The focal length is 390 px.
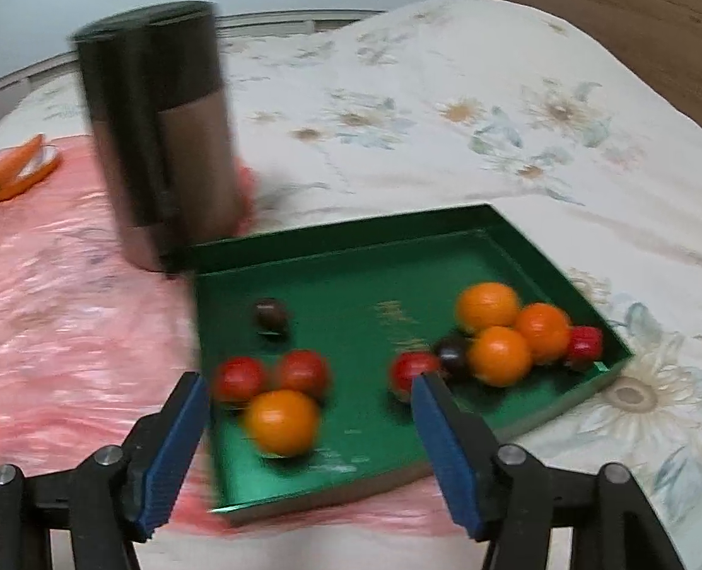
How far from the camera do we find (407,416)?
230 mm

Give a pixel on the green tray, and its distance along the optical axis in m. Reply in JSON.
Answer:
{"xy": [384, 284], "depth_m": 0.324}

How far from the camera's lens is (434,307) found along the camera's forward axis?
30.7 centimetres

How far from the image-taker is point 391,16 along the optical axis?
1003 mm

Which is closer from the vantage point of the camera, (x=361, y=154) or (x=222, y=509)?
(x=222, y=509)

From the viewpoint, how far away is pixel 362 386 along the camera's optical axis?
0.246m

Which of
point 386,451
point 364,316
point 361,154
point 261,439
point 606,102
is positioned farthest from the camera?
point 606,102

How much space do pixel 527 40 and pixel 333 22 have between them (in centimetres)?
142.1

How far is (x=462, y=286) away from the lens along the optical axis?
329mm

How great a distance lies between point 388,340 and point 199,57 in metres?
0.258

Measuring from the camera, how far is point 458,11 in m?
0.802

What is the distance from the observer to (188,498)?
17.2 centimetres

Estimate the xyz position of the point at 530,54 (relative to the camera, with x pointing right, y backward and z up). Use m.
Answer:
(0.387, -0.639, 0.468)

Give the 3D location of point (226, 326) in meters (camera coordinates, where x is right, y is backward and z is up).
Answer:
(-0.092, -0.278, -0.032)

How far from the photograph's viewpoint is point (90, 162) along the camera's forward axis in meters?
0.474

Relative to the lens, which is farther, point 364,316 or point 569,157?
point 569,157

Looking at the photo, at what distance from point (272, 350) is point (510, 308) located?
171mm

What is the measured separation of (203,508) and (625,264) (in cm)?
43.6
